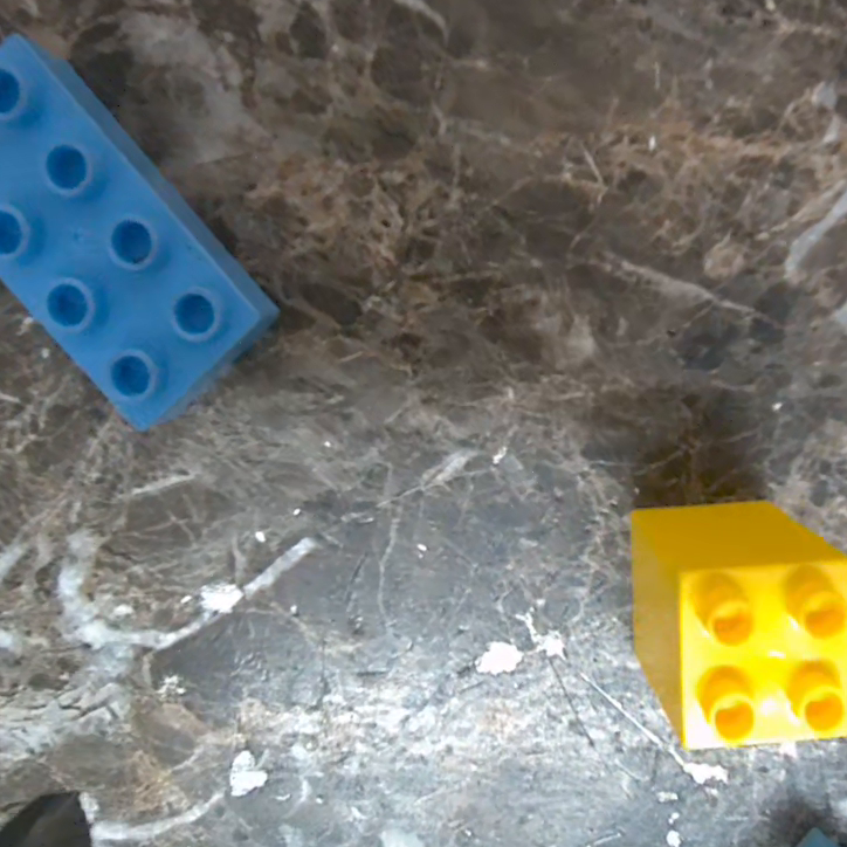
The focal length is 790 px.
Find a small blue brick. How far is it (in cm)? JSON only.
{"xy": [22, 155], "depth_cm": 14.3}
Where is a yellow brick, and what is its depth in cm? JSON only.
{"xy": [739, 584], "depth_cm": 13.8}
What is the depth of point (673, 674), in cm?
14.5
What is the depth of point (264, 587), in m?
0.17
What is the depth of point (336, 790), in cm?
18.1
